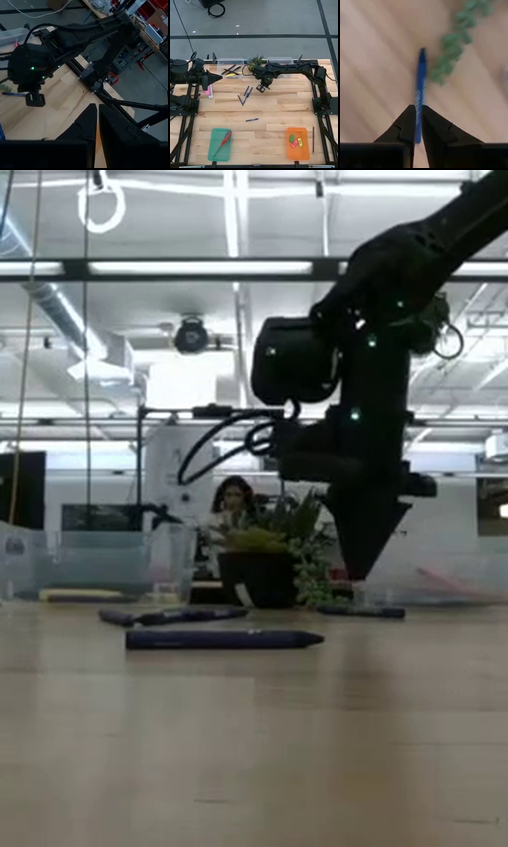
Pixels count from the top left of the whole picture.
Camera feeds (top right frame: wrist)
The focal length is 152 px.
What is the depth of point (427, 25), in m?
0.126
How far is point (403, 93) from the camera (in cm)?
13.7
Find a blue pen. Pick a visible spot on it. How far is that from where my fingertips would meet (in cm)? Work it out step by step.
Where the fingertips would meet: at (419, 110), depth ≈ 10.9 cm
Blue pen: at (420, 74), depth ≈ 13.1 cm
Ahead = object depth − fingertip depth = 13.1 − 10.9 = 2.2 cm
Right of the fingertips ≈ 0.3 cm
Down from the fingertips ≈ -2.7 cm
Distance = √(ahead² + right² + down²) = √(2.2² + 0.3² + (-2.7)²) = 3.5 cm
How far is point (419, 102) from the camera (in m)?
0.137
